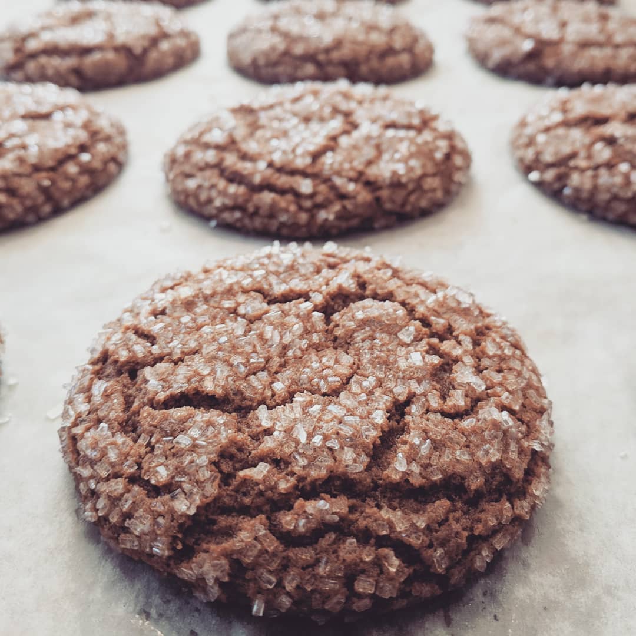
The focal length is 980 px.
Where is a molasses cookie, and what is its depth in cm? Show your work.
Location: (308, 434)
Endpoints: (63, 423), (548, 446)
Size in the image = sqrt((548 - 63)^2 + (446 - 423)^2) = 486 px
Physical size ≈ 6.9 cm
Distance from the camera = focal length * physical size / size in the image = 980 * 6.9 / 486 = 13.9 cm
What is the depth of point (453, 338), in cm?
15.3
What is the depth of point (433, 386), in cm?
14.4
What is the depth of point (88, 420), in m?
0.145
